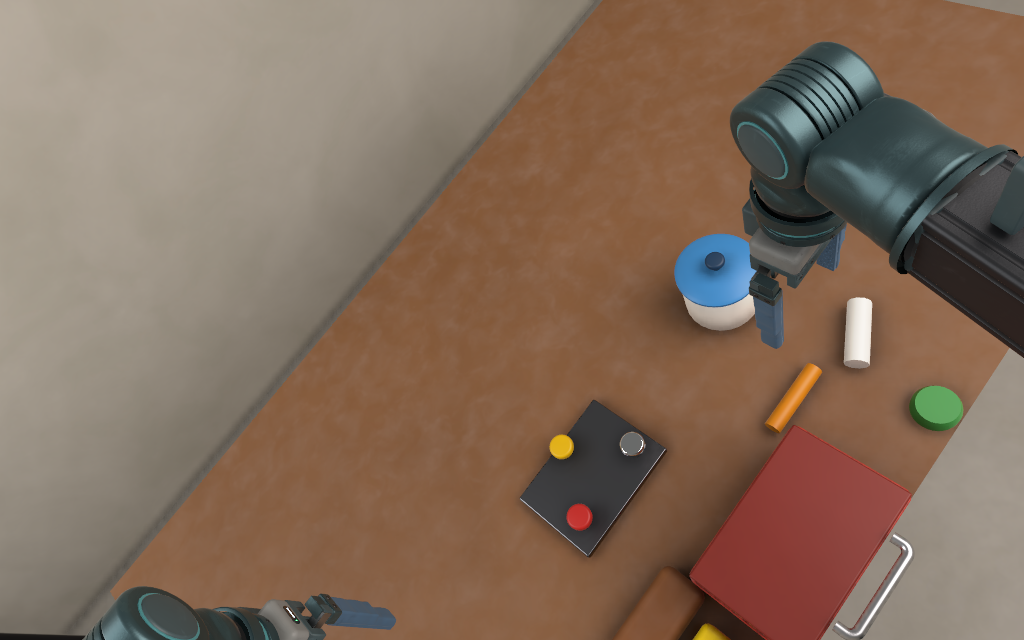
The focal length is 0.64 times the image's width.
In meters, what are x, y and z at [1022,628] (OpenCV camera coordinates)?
(1.012, 0.611, 1.324)

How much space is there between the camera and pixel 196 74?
5.341ft

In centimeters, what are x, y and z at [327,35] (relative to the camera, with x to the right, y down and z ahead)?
(-50.4, -77.7, 182.5)

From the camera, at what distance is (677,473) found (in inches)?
35.50

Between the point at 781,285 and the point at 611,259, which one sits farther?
the point at 611,259

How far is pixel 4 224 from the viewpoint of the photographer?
1486 millimetres

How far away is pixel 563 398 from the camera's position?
1008 mm

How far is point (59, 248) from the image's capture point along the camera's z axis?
1.59 m

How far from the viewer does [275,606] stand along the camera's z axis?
502 mm

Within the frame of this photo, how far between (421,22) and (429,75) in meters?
0.17

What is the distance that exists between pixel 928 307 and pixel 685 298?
310 mm

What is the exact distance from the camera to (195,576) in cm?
110.5

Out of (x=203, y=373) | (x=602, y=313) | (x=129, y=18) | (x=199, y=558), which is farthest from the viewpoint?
(x=203, y=373)

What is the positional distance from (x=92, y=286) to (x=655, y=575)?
155.2 cm

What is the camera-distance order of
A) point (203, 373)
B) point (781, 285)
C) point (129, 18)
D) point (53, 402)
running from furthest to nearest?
point (203, 373)
point (53, 402)
point (129, 18)
point (781, 285)

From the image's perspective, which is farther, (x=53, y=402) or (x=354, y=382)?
(x=53, y=402)

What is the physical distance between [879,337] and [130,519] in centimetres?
218.2

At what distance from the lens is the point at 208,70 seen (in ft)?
5.39

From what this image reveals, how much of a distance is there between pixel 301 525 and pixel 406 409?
0.25 m

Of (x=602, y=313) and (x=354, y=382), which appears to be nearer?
(x=602, y=313)

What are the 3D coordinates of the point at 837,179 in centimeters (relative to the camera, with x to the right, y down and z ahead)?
(17.6, -7.6, 36.0)

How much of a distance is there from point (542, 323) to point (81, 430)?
1.50 m

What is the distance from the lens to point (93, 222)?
5.309ft
